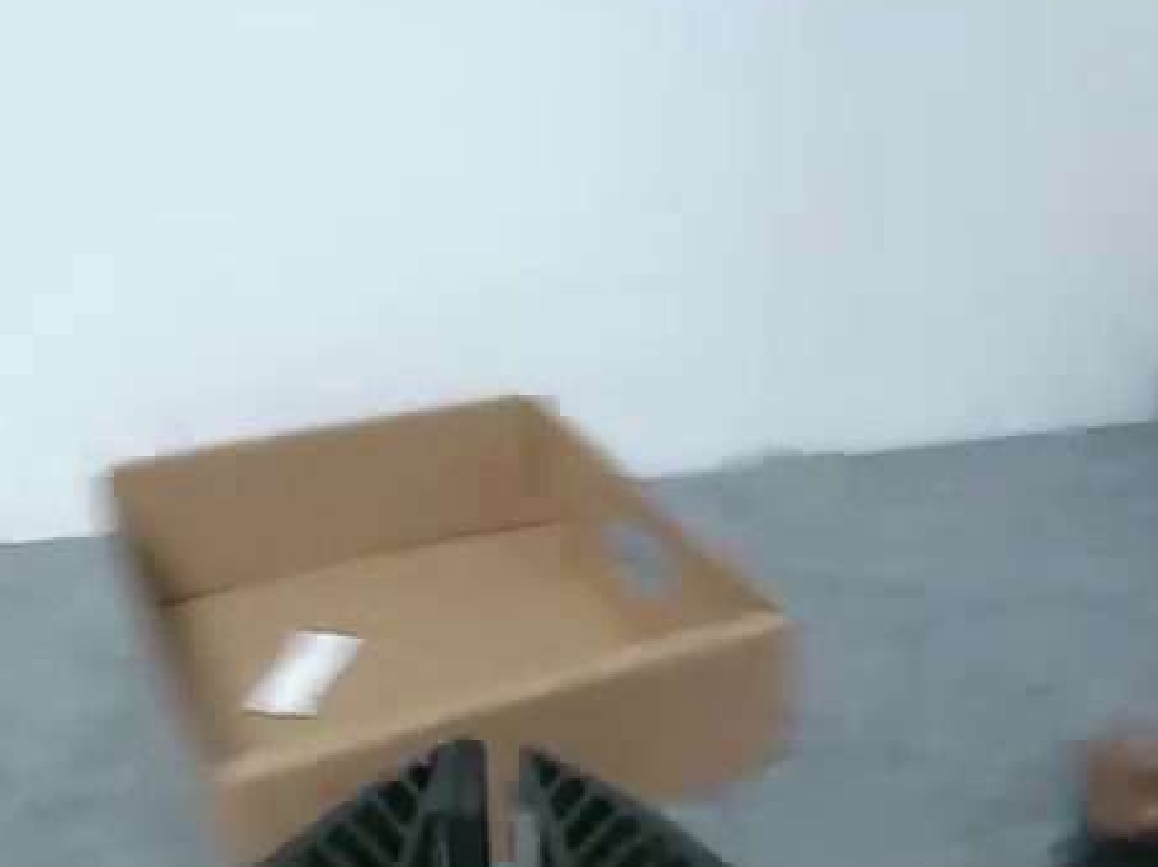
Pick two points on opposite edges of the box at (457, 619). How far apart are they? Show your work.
True span ~ 22.0 cm
Edges: (165, 667), (743, 573)
Span in the image = sqrt((743 - 165)**2 + (667 - 573)**2) = 586 px
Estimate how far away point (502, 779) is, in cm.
34.2
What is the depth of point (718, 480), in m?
0.59
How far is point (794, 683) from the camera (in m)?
0.45
